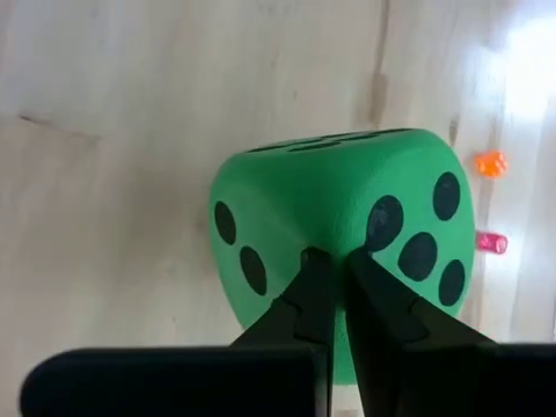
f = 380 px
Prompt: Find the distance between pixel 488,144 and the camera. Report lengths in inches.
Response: 10.7

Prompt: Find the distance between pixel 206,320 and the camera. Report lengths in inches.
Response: 8.3

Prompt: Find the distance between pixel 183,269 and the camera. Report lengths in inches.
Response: 8.1

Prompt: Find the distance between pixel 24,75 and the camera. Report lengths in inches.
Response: 7.1

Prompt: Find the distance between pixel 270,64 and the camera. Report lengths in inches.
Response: 8.5

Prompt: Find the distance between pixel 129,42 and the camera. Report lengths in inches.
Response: 7.6

